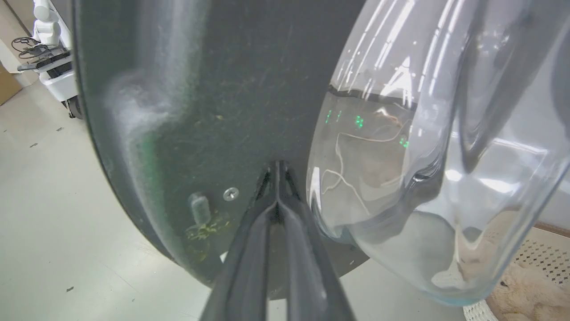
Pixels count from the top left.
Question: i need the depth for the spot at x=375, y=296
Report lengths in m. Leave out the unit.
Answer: 0.502

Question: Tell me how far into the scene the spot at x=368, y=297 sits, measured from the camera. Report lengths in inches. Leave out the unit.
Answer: 19.8

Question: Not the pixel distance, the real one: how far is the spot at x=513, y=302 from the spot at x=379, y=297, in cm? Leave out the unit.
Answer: 24.5

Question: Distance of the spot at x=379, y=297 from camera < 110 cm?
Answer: yes

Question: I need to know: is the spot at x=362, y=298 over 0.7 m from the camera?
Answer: no

